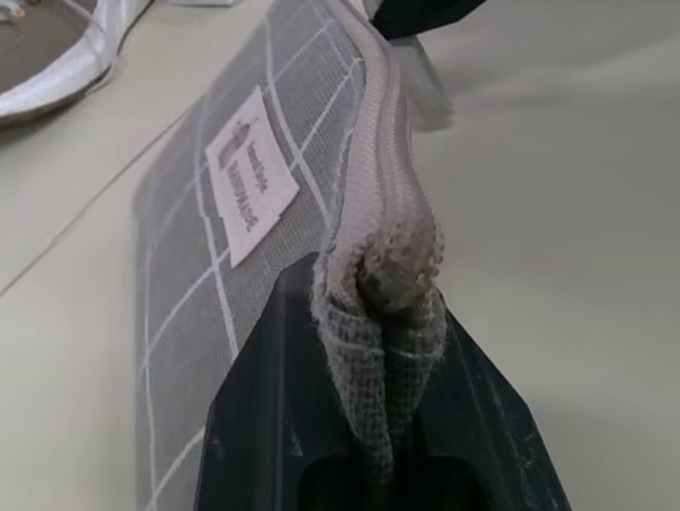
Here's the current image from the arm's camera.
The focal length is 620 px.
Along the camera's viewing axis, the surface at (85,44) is 37.9 cm out.
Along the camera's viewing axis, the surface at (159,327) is 15.6 cm out.
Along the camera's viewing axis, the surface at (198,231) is 15.8 cm out.
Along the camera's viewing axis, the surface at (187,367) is 13.6 cm out.
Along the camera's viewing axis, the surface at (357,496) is 6.3 cm out.
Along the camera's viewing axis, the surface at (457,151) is 20.6 cm out.
